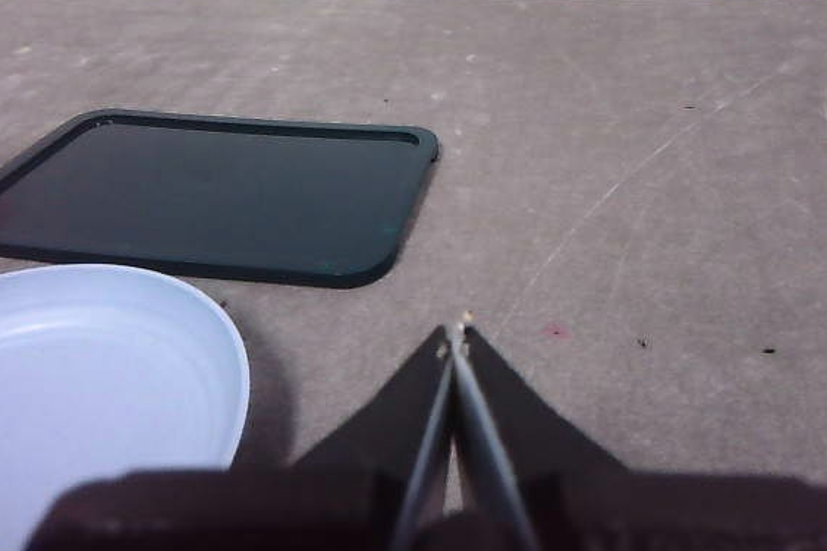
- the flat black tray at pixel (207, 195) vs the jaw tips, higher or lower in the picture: Higher
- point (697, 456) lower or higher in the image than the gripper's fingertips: Lower
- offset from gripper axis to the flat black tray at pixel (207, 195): Left by 15 cm, down by 6 cm
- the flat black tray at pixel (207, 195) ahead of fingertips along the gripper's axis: 27 cm
